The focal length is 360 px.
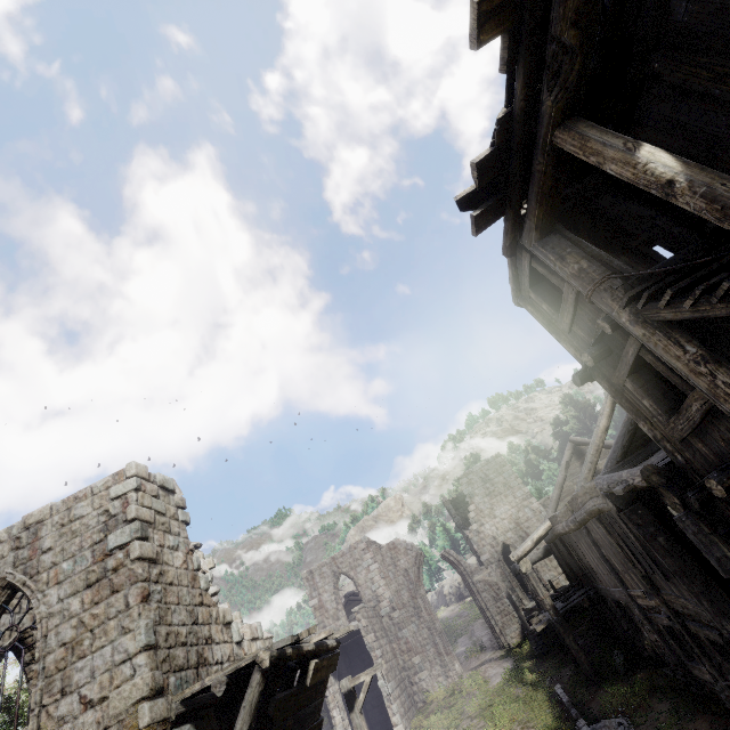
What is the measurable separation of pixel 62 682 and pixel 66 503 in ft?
12.1

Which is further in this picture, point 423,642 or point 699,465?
point 423,642

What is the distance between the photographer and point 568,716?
43.5ft

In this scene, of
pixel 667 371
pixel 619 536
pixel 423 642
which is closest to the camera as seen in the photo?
pixel 667 371

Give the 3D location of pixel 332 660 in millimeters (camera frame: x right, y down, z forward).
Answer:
(-923, 8407, 10367)

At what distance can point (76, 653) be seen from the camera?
6969 millimetres

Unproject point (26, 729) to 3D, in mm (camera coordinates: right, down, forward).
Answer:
(-6088, 6560, 6570)

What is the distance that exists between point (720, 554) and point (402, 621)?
81.5ft

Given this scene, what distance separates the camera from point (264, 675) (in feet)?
22.4

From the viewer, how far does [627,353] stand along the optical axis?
658 cm

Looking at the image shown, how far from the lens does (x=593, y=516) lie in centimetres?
1104

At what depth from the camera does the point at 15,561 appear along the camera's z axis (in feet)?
27.2

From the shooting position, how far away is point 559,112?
521cm

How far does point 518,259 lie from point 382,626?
26956 millimetres

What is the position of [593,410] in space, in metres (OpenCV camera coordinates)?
(35.97, 7.09, 57.41)

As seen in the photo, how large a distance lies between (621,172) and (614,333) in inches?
122

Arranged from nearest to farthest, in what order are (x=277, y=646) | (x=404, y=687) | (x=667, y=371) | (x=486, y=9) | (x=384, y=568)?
(x=486, y=9) < (x=667, y=371) < (x=277, y=646) < (x=404, y=687) < (x=384, y=568)

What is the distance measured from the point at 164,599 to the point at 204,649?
1632 mm

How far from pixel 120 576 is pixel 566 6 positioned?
11.9 meters

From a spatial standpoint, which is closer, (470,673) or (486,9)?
(486,9)

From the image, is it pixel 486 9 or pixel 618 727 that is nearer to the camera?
pixel 486 9

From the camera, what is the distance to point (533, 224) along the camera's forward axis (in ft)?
22.6

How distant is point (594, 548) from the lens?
12.4 m
